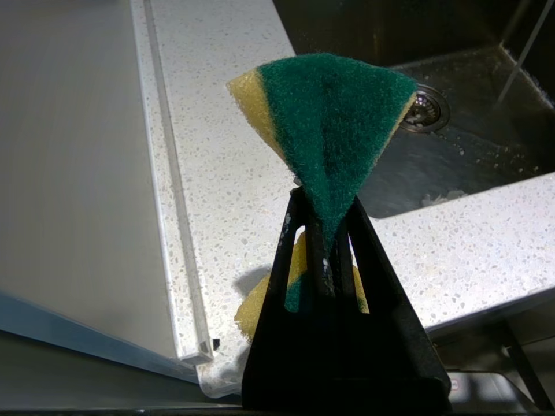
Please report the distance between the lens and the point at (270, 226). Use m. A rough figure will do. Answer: About 0.34 metres from the camera.
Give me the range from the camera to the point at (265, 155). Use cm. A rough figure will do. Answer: The camera is 37 centimetres from the point at (265, 155).
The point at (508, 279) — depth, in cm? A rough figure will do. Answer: Roughly 30 centimetres.
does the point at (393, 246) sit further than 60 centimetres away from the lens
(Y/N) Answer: N.
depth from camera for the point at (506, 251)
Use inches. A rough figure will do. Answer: The camera is 12 inches from the point at (506, 251).
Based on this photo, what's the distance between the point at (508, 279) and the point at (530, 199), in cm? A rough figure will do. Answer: I get 9 centimetres.
